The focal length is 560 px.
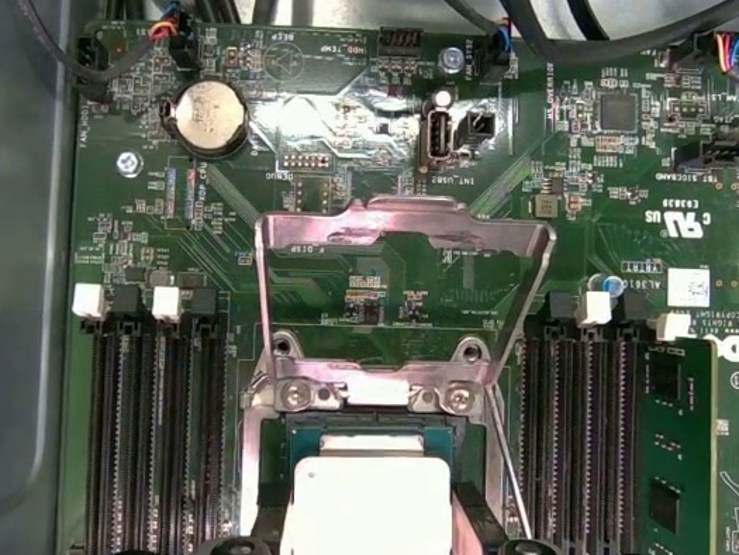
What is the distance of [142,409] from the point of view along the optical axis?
6.09 inches

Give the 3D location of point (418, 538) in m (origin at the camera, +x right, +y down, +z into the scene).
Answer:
(0.013, 0.070, 0.150)

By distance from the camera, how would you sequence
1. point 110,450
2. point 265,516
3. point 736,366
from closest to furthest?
point 265,516 → point 110,450 → point 736,366

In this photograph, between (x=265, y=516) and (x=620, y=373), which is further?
(x=620, y=373)

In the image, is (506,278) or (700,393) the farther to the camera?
(506,278)

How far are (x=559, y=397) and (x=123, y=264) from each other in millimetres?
133

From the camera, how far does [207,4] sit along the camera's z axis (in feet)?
0.571

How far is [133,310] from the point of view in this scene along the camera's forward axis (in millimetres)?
141

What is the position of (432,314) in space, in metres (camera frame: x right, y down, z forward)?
(0.018, 0.011, 0.166)

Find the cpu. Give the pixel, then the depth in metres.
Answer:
(368,516), 0.149 metres

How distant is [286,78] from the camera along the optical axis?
0.541ft

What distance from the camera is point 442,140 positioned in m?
0.156

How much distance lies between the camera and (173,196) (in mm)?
160

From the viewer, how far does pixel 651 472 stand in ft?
0.518

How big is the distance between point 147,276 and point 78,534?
7.6 centimetres

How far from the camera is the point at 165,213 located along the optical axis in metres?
0.160

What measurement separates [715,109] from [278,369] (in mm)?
155

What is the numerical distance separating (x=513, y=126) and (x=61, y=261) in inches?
5.46
